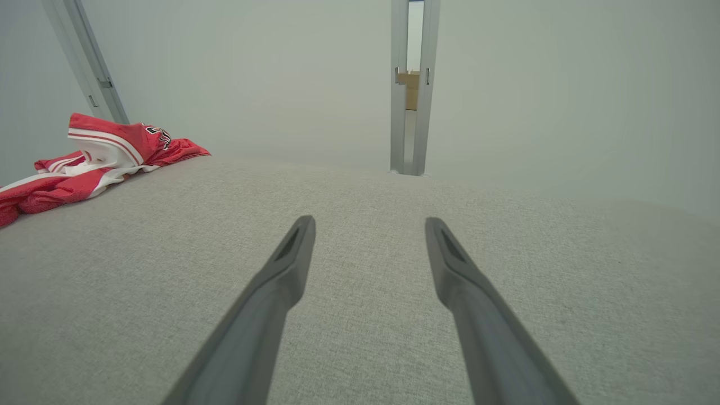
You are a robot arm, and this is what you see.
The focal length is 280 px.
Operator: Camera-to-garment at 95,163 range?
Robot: 454 mm
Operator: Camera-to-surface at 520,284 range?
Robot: 242 mm
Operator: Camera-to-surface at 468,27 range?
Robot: 568 mm
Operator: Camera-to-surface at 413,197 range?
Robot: 378 mm
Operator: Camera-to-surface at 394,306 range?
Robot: 228 mm
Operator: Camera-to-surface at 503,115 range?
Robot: 628 mm
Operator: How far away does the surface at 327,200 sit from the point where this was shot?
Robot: 375 mm
